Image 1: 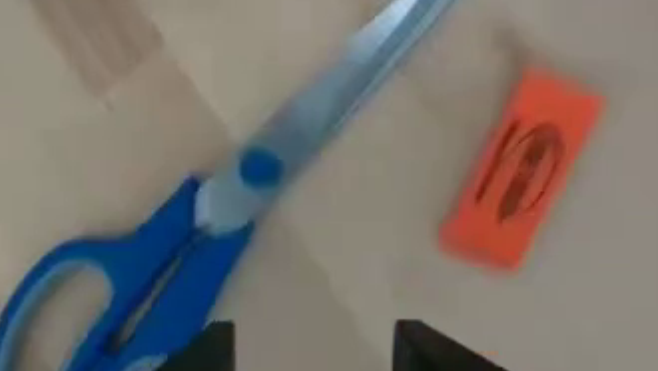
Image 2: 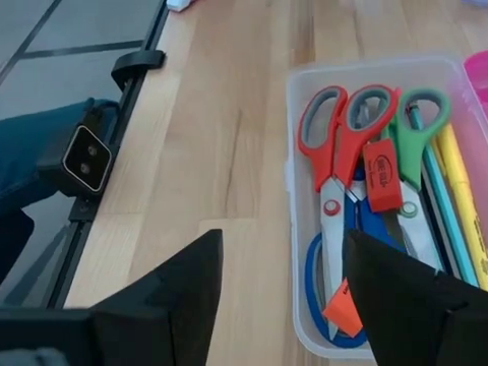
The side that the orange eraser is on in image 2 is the right.
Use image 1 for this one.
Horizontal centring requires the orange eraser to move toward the left.
